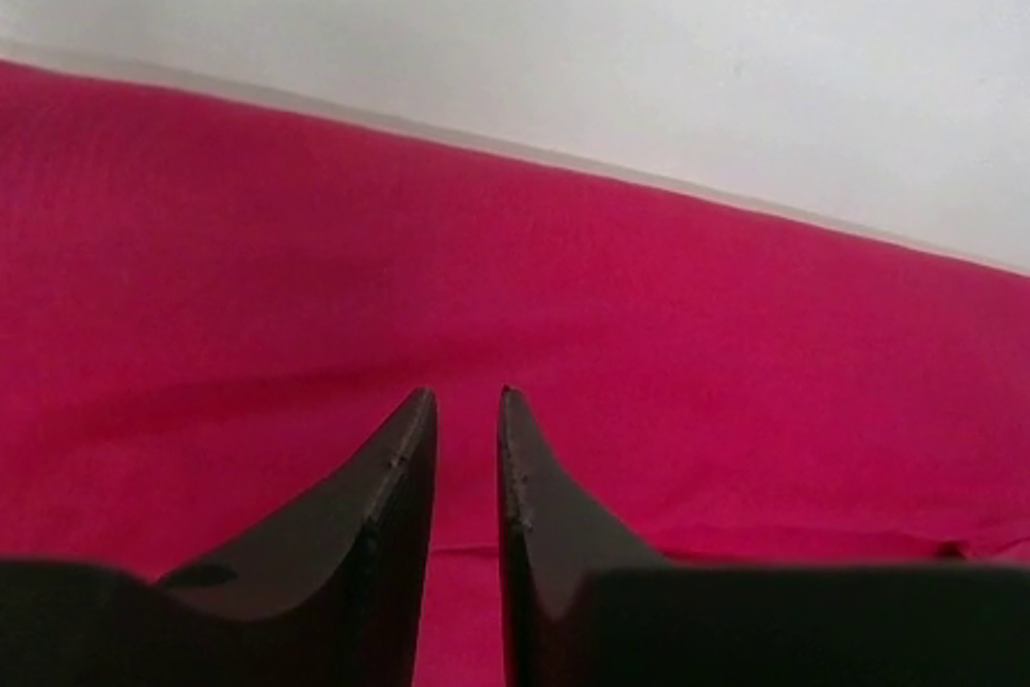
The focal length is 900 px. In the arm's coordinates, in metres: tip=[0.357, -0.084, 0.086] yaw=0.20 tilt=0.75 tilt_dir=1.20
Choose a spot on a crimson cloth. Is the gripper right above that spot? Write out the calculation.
Crimson cloth: at (94, 308)
Going straight down, the gripper lands at: (340, 302)
Error right in the image ≈ -0.052 m
Error up in the image ≈ 0.004 m
Image right, in the arm's axes = (cos(yaw), sin(yaw)) = (cos(0.20), sin(0.20)) = (0.980, 0.199)
Image up, in the arm's axes = (-sin(yaw), cos(yaw)) = (-0.199, 0.980)
Move = error right · image right + error up · image up = -0.052 · (0.980, 0.199) + 0.004 · (-0.199, 0.980) = (-0.052, -0.006) m
Goal = tip + move = (0.357, -0.084) + (-0.052, -0.006) = (0.305, -0.090) m
Distance to move = √((-0.052)² + (-0.006)²) = 0.052 m
Lined up (within 0.02 m)? 0.052 ≥ 0.02, so no
